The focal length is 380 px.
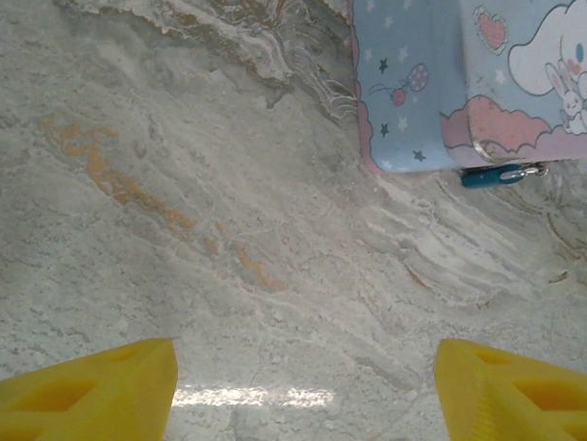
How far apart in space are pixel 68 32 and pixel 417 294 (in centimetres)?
21.3

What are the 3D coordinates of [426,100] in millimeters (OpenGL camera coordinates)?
(55, 50, -154)

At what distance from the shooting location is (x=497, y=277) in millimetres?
249

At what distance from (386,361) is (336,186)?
0.339 ft

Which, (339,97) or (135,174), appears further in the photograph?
(339,97)

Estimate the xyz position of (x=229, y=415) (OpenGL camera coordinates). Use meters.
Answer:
(-0.030, -0.091, -0.177)

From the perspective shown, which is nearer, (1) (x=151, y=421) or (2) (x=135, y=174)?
(1) (x=151, y=421)

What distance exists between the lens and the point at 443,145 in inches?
5.87

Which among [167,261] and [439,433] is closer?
[167,261]

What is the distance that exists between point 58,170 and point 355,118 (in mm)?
142

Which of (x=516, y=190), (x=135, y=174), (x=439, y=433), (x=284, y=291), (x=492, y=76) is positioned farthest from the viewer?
(x=516, y=190)

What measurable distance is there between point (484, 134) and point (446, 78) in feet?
0.084

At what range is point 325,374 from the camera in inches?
7.77

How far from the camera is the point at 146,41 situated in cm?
16.1

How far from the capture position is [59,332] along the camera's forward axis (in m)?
0.149

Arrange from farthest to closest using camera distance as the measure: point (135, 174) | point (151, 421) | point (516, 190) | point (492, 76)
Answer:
point (516, 190), point (135, 174), point (492, 76), point (151, 421)

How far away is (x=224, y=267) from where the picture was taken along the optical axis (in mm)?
175

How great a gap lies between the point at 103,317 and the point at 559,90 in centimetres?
21.3

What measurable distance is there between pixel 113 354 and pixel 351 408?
16.0 cm

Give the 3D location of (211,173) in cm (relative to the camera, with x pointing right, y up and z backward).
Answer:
(-3.7, 2.1, -17.3)

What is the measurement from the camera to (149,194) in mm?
162

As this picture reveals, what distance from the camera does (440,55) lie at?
144mm

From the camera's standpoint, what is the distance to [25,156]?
0.144m
